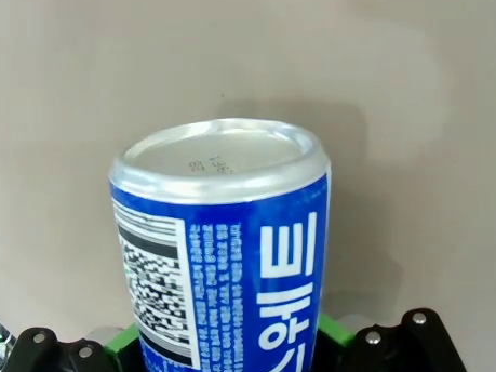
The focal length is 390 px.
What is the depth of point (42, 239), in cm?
22.7
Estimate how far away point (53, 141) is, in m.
0.19
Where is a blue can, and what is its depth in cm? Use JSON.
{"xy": [222, 244], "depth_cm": 7.2}
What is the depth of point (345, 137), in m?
0.12
